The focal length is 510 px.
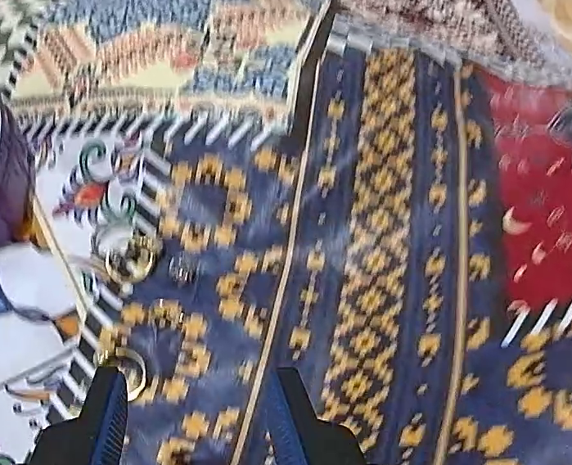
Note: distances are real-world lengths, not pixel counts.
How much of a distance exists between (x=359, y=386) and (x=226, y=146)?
4.65 inches

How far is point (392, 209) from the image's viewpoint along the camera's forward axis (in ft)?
0.701

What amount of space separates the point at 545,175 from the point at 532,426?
0.117m

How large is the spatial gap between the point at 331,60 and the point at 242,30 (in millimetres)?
65

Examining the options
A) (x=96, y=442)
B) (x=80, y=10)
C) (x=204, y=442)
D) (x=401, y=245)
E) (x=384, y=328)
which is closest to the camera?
(x=96, y=442)

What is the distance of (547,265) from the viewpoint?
6.60 inches

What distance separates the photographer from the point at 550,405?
0.415 ft

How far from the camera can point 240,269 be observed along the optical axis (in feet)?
0.680

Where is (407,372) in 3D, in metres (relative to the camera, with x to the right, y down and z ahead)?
(0.043, 0.047, 0.167)

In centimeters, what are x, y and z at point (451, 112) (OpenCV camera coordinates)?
(8.0, -5.6, 22.7)

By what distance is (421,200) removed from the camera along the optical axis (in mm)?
214

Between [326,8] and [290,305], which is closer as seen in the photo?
[290,305]

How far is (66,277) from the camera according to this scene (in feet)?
0.644

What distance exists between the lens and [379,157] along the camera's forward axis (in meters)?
0.219

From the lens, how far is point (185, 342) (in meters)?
0.183

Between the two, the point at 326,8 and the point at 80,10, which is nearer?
the point at 80,10

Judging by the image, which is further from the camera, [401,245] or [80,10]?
[80,10]

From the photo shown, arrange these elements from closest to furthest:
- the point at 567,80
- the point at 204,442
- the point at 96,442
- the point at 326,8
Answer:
the point at 96,442 → the point at 204,442 → the point at 567,80 → the point at 326,8

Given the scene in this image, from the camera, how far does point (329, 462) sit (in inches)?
3.24

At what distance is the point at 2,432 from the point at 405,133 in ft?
0.683

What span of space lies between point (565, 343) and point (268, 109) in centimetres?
15.7

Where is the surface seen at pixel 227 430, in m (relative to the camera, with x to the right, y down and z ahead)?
(-0.019, 0.068, 0.165)

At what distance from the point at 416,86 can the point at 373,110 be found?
0.026 m
